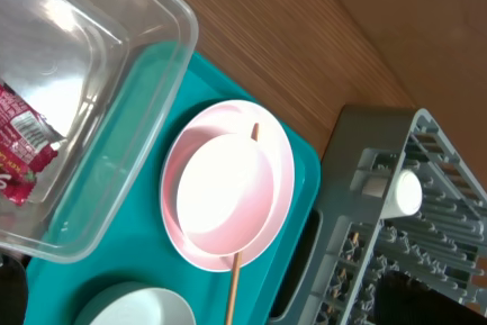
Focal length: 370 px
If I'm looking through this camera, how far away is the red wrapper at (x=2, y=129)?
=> About 10.3 in.
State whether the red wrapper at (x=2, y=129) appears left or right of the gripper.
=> Left.
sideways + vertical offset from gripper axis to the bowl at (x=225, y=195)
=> Right by 1.0 in / down by 5.7 in.
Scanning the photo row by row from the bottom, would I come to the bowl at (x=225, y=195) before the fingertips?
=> No.
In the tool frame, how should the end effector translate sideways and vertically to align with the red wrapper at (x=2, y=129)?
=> Left by 5.7 in / down by 1.1 in.
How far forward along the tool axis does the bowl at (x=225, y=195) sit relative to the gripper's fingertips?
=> About 10.7 in.
